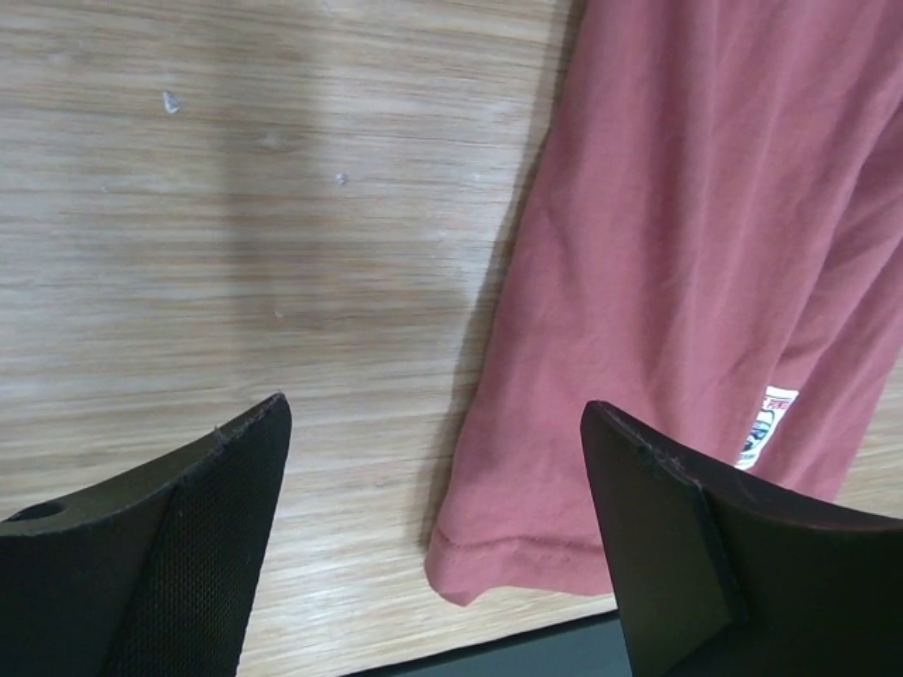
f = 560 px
1. Which of the gripper's sides, left or right, faces the white printed label near (x=779, y=398) from the wrist camera's view?
a) left b) right
b
2. Suppose the white printed label near (x=779, y=398) gets bumped leftward in the photo. Does that move it toward the centre?
a) yes b) no
a
